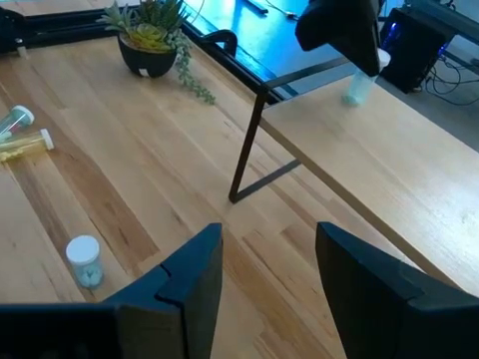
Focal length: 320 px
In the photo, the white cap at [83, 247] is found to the left of the gripper.
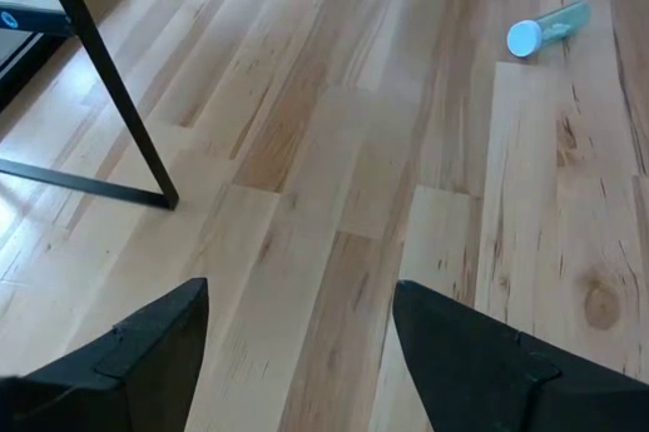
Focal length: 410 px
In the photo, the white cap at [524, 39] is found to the right of the gripper.
